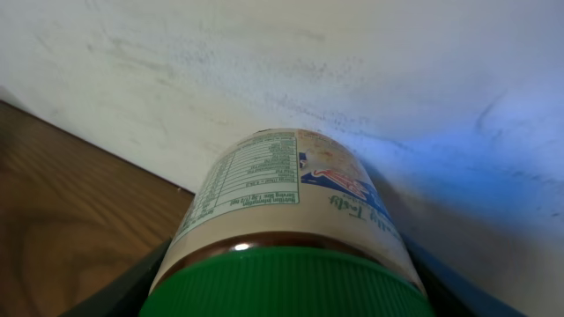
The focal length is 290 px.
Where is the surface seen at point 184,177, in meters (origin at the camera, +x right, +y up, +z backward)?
(-0.092, -0.019, -0.276)

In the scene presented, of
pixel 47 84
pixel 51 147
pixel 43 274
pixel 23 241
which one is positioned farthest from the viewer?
pixel 51 147

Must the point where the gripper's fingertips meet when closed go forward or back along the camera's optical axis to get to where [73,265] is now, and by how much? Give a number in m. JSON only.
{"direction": "forward", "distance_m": 0.152}

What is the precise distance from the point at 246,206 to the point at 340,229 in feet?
0.07

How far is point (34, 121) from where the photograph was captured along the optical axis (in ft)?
1.26

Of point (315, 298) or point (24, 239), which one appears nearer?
point (315, 298)

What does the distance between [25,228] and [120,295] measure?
0.30 m

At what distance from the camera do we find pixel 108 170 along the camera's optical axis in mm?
321

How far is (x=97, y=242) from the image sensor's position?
261 millimetres

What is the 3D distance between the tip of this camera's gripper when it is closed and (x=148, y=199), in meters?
0.24

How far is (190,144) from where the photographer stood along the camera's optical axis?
226 mm

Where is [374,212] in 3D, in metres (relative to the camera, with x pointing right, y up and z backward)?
(0.025, -0.014, -0.074)

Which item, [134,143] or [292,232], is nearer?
[292,232]

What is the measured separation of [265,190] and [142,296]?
3.6 centimetres

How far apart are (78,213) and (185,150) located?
0.476 feet

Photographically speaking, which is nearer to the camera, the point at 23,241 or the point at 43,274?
the point at 43,274

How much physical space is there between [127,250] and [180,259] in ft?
0.76

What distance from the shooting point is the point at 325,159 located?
0.09 metres

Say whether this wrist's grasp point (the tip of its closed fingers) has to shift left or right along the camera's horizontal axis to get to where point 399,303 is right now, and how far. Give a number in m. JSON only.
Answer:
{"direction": "right", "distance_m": 0.023}

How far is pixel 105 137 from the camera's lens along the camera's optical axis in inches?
12.25

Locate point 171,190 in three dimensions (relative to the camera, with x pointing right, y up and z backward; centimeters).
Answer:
(-11.3, -3.5, -29.9)

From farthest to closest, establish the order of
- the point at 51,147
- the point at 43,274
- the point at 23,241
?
the point at 51,147, the point at 23,241, the point at 43,274

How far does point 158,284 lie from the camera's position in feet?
0.21

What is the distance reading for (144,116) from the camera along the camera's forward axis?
0.774 feet

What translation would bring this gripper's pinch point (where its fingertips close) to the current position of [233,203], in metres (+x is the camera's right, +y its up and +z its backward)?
(-0.011, 0.023, 0.025)

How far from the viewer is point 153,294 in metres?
0.06

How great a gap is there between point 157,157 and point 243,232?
0.24 metres
